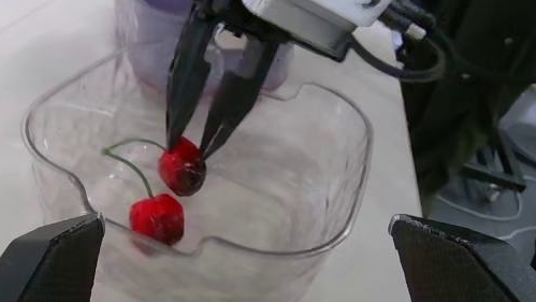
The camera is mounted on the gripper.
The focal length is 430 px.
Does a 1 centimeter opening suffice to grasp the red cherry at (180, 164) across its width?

no

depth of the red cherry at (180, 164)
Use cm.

That's 26.0 centimeters.

